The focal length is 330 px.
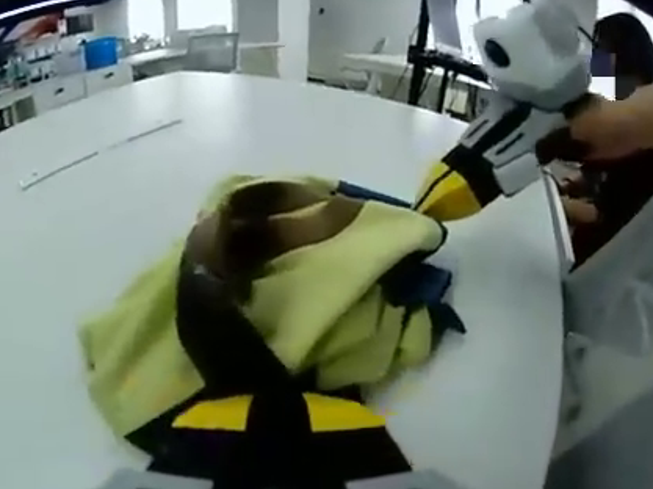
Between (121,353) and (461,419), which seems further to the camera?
(461,419)

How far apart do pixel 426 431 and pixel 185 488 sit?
5.05 inches

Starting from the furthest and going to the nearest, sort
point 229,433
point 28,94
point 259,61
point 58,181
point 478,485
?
point 259,61 → point 28,94 → point 58,181 → point 478,485 → point 229,433

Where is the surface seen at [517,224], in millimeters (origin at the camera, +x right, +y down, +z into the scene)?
(217, -24, 327)

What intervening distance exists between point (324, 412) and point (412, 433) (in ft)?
0.244

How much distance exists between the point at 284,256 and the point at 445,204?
12.1 cm

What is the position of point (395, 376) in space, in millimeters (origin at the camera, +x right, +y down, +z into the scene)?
(40, 72, 169)

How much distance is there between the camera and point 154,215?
0.865ft

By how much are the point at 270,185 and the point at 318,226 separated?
3.8cm

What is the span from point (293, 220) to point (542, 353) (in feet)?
0.637

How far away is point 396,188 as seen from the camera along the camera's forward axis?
0.349m

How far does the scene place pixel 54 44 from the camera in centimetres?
360.9

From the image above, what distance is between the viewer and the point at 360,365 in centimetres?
14.1

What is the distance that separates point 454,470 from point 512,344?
0.102 meters

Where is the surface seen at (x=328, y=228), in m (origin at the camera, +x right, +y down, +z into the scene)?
(0.001, -0.008, 0.170)

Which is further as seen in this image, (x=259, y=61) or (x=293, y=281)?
(x=259, y=61)

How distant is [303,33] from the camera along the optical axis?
389.8cm

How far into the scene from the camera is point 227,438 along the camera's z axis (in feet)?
0.258

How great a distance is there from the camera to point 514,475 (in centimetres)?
12.0

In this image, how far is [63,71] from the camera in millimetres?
1791

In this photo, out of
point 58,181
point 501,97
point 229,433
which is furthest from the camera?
point 58,181

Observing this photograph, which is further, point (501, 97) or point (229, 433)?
point (501, 97)

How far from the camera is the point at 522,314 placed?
8.58 inches
